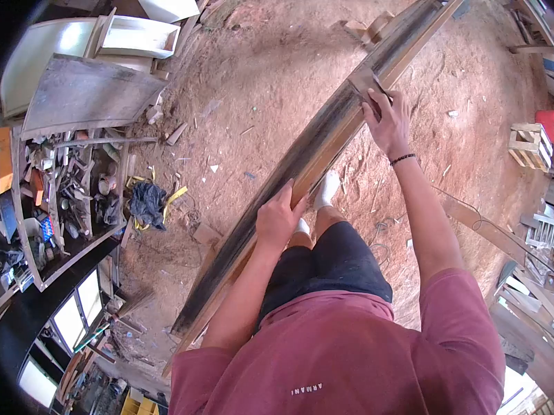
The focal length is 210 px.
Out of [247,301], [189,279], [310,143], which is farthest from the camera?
[189,279]

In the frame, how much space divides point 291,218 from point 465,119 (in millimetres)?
1638

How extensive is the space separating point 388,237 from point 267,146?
100.6cm

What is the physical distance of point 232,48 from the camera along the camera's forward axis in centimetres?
101.9

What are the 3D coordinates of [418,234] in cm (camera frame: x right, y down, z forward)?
(28.1, 5.2, 35.3)

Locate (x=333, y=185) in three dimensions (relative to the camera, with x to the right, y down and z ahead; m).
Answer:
(0.330, -0.132, 1.217)

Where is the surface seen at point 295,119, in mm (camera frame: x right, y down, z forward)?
(99, -503, 1136)

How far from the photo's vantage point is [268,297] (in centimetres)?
58.1

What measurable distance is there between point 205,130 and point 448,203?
1722mm

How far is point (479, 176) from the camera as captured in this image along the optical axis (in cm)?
112.5

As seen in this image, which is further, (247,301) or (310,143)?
(310,143)

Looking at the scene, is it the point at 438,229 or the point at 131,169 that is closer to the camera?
the point at 438,229

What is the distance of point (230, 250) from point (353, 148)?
0.961 metres

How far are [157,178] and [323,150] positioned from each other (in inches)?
49.44

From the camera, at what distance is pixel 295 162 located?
20.75 inches

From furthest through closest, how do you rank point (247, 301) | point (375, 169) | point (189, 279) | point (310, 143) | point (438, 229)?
point (189, 279) → point (375, 169) → point (310, 143) → point (247, 301) → point (438, 229)

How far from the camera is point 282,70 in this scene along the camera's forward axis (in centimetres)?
106.6

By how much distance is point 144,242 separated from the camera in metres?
1.442

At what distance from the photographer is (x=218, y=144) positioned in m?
1.214

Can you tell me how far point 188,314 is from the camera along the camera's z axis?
68.5 centimetres

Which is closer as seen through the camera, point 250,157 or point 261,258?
point 261,258

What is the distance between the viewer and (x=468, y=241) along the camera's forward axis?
4.235ft

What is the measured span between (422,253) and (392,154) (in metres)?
0.217
